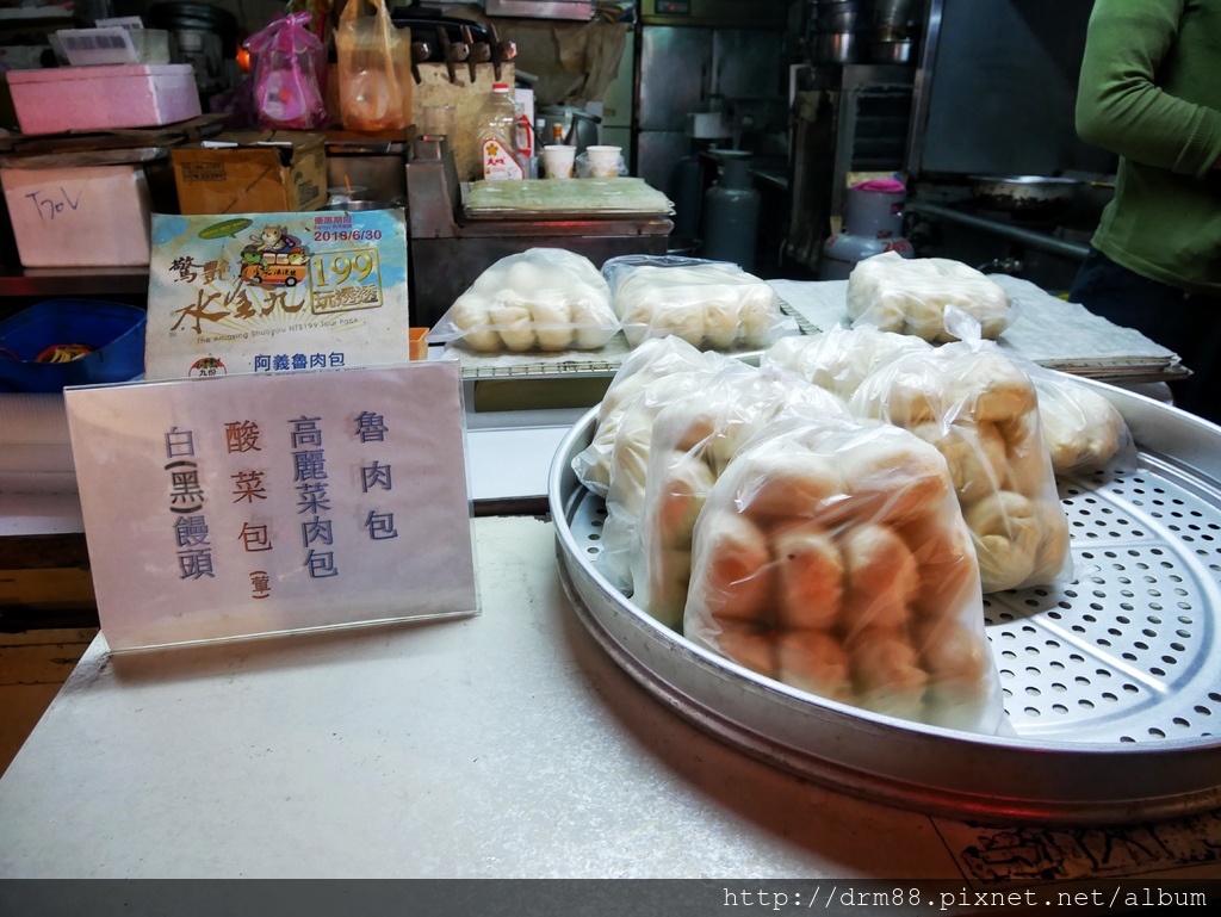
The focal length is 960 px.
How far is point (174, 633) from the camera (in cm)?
81.7
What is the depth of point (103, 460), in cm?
78.2
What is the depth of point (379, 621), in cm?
84.6
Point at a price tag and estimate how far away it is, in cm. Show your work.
Position in the image: (273, 501)
Edge pixels: (84, 512), (464, 490)
Apparent span = √((464 - 84)² + (512 - 490)²) = 381 px
Physical span ≈ 32.1 cm
Depth = focal length · physical span / apparent span = 960 · 32.1 / 381 = 80.9 cm
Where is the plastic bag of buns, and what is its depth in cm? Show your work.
Position in the image: (845, 574)
Edge pixels: (730, 464), (1002, 723)
Apparent span = √((1002 - 730)² + (723 - 464)²) = 376 px
Physical span ≈ 27.9 cm
Depth = focal length · physical span / apparent span = 960 · 27.9 / 376 = 71.2 cm
